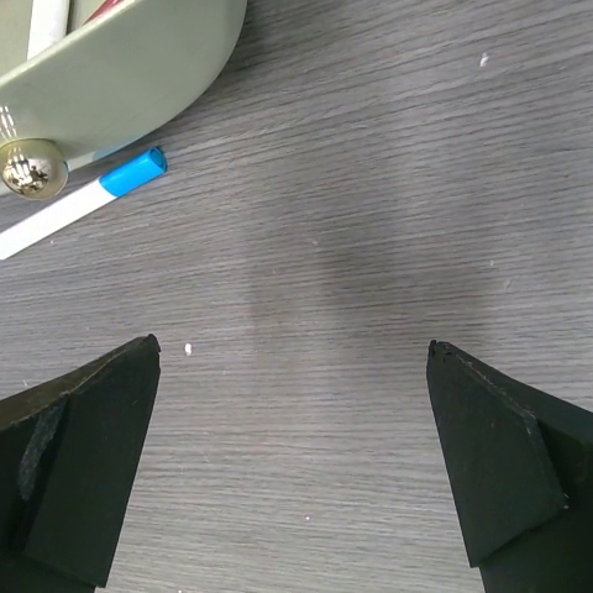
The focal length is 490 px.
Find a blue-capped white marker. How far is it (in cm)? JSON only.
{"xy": [150, 166], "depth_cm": 21.5}
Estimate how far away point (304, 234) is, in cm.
20.4
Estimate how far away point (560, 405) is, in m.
0.094
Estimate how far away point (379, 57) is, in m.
0.184
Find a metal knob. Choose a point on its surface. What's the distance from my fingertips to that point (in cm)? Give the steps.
Where the fingertips would meet: pixel (289, 354), depth ≈ 14.9 cm
Metal knob: pixel (31, 166), depth ≈ 16.9 cm
Forward = object depth − fingertip depth = 16.9 − 14.9 = 2.0 cm
Right of the fingertips ≈ -9.1 cm
Down from the fingertips ≈ -6.4 cm
Total distance = √(forward² + right² + down²) = √(2.0² + (-9.1)² + (-6.4)²) = 11.3 cm
